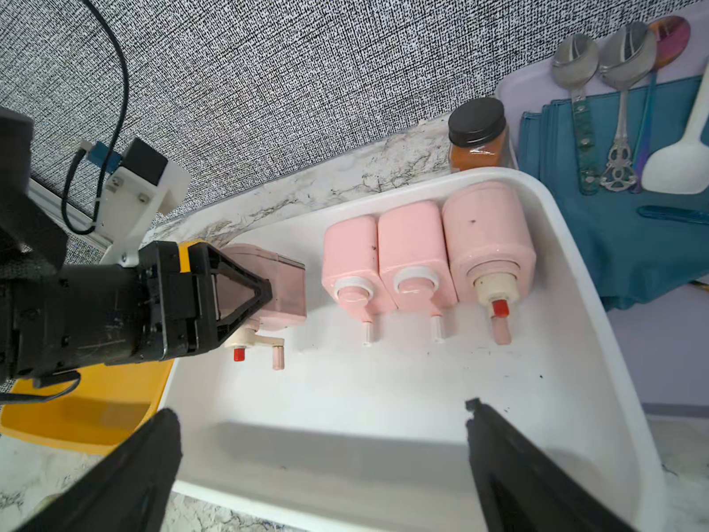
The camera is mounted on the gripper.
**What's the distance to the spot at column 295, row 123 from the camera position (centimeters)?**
~50.5 cm

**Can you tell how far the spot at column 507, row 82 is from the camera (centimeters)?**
~41.6 cm

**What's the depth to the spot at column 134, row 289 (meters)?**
~0.167 m

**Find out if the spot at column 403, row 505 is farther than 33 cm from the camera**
No

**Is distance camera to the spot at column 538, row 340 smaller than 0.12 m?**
No

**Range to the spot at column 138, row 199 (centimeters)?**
~19.1 cm

